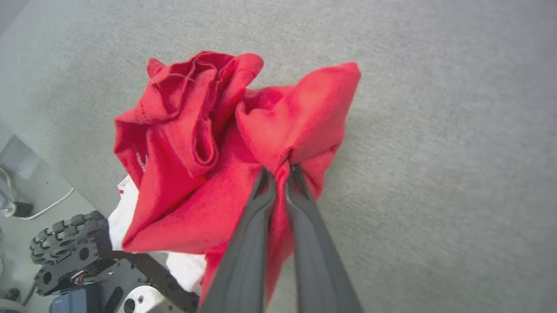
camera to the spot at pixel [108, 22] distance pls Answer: Roughly 285 millimeters
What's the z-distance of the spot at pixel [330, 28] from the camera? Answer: Roughly 221 millimeters
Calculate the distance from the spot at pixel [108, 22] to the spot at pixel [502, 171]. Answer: Roughly 474 millimeters
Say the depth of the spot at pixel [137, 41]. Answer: Roughly 263 millimeters
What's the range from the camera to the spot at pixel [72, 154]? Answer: Roughly 238 millimeters
